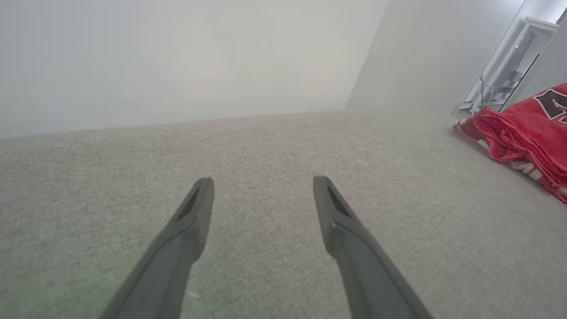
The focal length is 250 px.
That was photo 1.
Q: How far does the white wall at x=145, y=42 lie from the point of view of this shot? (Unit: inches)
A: 12.7in
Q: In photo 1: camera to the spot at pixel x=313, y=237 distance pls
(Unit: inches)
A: 5.8in
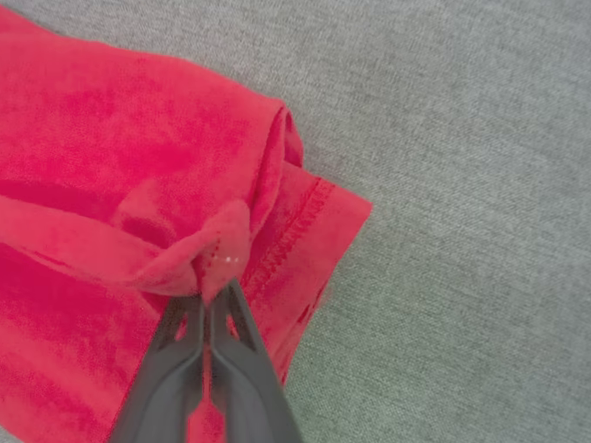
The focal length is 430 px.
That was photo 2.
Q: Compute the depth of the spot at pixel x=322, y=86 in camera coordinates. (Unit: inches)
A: 6.2in
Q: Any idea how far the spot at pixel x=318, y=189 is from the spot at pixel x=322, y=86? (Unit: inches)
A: 1.8in
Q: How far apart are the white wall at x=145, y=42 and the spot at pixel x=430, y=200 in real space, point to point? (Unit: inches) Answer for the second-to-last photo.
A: 14.8in
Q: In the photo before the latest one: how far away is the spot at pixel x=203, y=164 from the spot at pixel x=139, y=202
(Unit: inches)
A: 2.0in
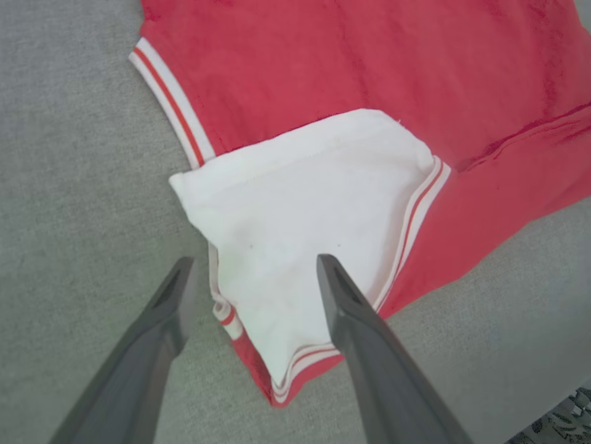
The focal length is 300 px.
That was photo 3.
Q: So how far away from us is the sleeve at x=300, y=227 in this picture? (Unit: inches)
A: 7.0in
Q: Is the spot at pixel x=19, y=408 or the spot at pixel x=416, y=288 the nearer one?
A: The spot at pixel x=19, y=408
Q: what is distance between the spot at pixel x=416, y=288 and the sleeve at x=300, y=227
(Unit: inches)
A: 3.7in
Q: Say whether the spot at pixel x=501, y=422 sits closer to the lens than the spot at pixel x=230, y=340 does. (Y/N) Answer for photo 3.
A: N
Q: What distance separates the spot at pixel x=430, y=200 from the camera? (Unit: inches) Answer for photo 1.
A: 7.8in
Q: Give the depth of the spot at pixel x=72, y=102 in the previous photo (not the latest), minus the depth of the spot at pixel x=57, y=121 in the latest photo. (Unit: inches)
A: -1.3in
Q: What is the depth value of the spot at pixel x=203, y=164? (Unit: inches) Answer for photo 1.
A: 7.0in
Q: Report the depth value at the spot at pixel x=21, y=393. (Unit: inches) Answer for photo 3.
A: 5.5in
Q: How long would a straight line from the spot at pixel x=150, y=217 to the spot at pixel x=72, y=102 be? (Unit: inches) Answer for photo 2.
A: 1.9in
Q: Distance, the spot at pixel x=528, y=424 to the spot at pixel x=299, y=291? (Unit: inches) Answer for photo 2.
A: 3.4in
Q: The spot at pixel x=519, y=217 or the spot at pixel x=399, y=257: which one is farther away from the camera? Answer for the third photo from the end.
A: The spot at pixel x=519, y=217
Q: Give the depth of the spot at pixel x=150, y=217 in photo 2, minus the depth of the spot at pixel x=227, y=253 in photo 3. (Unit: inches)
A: -1.6in
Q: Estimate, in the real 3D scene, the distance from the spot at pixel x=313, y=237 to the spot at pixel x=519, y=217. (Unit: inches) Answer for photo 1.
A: 7.4in
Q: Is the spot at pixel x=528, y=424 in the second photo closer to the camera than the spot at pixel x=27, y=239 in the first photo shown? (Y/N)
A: N
